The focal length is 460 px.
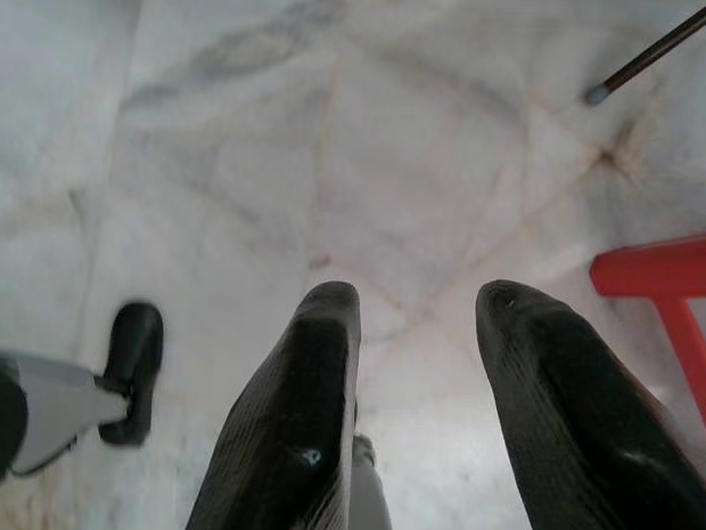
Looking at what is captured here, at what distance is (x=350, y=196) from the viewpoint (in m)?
0.68

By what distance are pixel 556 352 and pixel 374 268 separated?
0.60 m

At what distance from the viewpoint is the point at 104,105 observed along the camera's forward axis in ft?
2.25

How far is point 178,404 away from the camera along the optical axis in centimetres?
65.1

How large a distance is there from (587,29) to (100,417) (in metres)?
0.87

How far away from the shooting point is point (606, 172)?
2.302 ft

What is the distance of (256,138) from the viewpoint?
0.68 m

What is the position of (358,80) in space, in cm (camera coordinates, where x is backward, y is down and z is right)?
(-69.2, -27.8, 0.7)

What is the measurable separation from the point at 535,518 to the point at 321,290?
0.173 feet

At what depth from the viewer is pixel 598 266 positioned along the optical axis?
67.2 centimetres

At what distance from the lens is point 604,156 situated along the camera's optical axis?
2.308ft

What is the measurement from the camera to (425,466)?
655 millimetres

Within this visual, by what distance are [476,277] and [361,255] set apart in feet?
0.56

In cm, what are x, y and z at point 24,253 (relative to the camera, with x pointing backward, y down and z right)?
(-66.9, -1.7, -48.1)

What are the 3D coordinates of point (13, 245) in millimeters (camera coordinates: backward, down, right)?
(-668, -28, -496)

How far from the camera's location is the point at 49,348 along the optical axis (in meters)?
0.66

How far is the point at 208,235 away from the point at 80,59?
33.5 centimetres

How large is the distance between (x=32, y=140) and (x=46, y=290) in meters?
0.22
